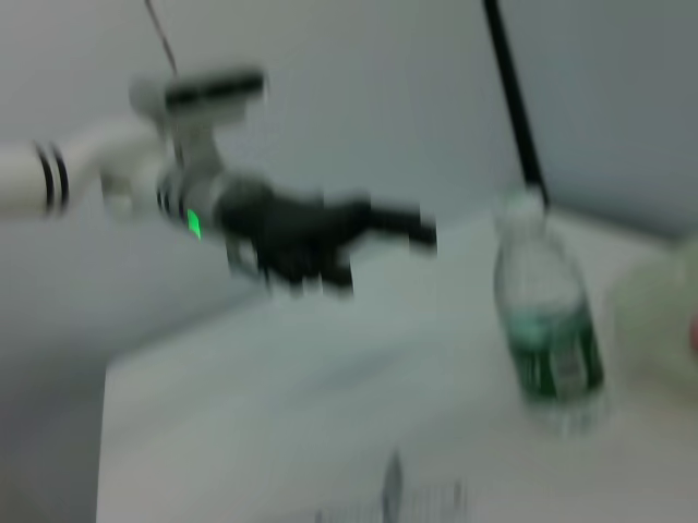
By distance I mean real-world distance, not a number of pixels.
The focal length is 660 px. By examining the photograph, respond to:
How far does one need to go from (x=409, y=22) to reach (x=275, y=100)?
0.635ft

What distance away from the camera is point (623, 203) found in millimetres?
794

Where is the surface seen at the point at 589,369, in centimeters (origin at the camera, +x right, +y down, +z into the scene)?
(15.1, 7.0, 43.1)

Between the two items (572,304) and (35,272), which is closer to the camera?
(572,304)

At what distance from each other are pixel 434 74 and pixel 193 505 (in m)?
0.606

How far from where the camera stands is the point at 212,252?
85.3 centimetres

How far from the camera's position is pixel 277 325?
709 mm

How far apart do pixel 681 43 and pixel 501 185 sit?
0.315m

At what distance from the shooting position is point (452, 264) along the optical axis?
0.709 m

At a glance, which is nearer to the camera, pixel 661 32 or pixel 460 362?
pixel 460 362

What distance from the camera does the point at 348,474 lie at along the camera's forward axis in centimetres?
46.0

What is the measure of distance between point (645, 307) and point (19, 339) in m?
0.700

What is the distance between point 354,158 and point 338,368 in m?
0.365

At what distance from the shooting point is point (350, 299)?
70.9cm

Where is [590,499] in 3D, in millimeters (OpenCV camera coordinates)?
(133, 135, 378)

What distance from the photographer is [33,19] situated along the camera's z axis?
69.8 cm

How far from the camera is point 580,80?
30.42 inches

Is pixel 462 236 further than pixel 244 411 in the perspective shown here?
Yes

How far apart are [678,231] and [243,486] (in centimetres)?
52.2

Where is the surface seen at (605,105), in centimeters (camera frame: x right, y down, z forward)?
(28.0, -17.7, 74.8)

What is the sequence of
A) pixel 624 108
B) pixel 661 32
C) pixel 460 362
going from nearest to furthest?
pixel 460 362, pixel 661 32, pixel 624 108

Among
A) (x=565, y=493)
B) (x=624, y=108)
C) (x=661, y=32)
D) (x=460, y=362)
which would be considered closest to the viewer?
(x=565, y=493)

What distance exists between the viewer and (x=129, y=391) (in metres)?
0.679
